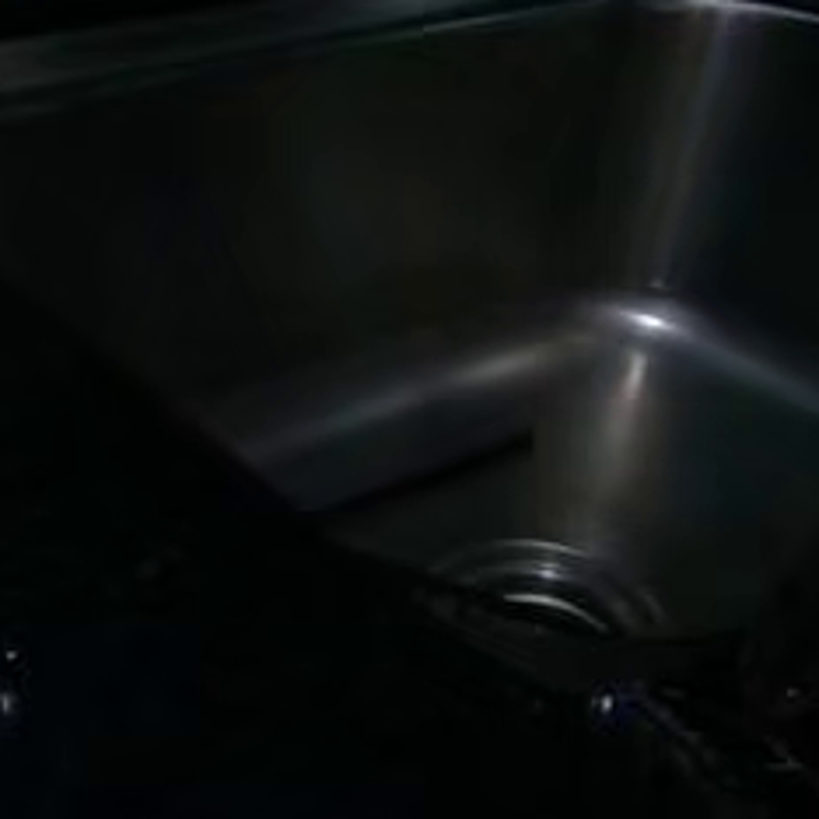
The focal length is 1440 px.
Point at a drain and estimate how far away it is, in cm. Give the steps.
Pixel: (554, 582)
Edges: (467, 546), (655, 622)
Size in the image = sqrt((655 - 467)^2 + (622 - 546)^2) = 203 px
Physical size ≈ 8.9 cm
Depth = focal length * physical size / size in the image = 1440 * 8.9 / 203 = 63.1 cm
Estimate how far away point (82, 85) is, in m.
0.550
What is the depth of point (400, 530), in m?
0.656
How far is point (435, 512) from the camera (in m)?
0.669
